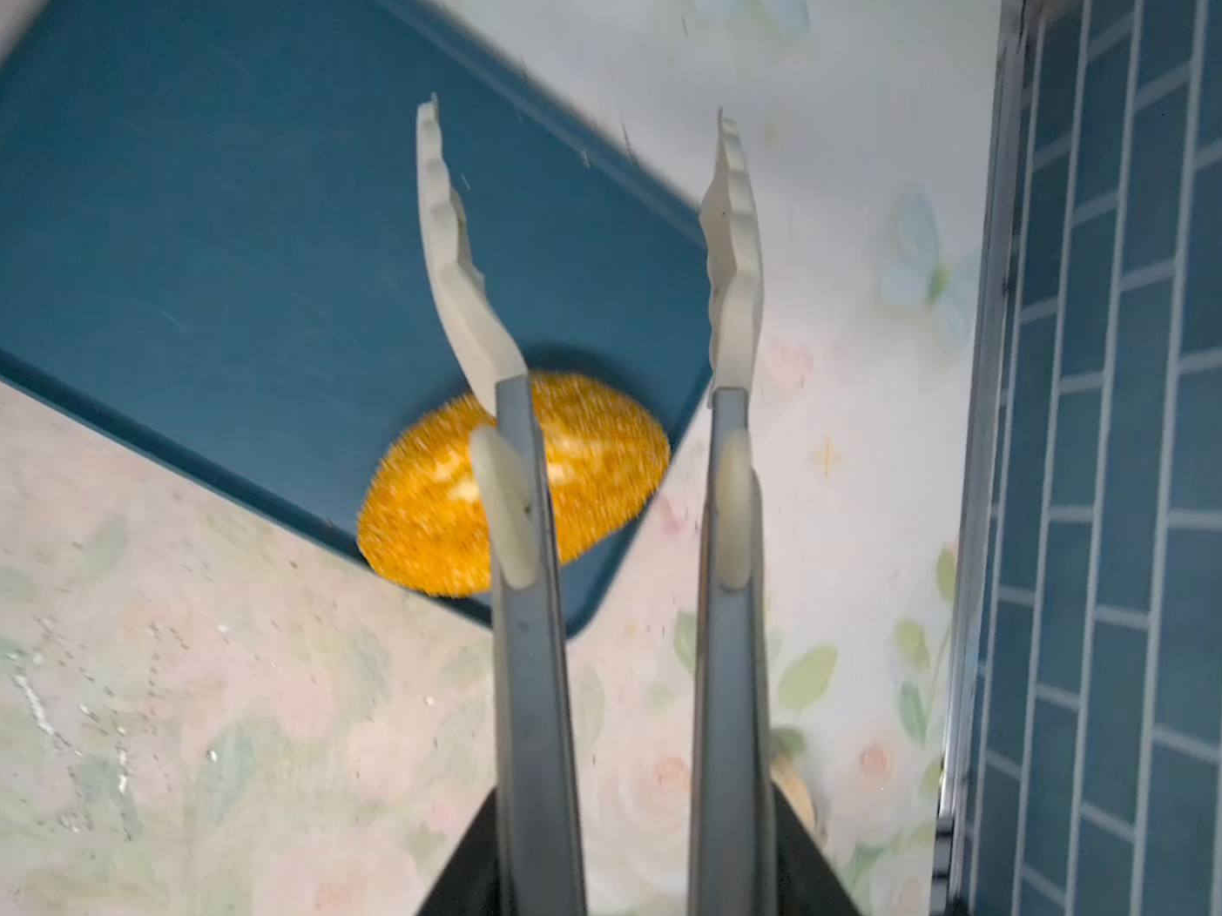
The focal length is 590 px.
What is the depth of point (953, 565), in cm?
43.9
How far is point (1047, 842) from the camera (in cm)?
41.0
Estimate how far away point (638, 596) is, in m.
0.373
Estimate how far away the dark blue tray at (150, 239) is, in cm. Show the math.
True size ≈ 27.6 cm
Edges: (182, 472), (482, 48)
Apparent size = √((482 − 182)² + (472 − 48)²) = 519 px
Distance = focal length × true size / apparent size = 590 × 27.6 / 519 = 31.4 cm
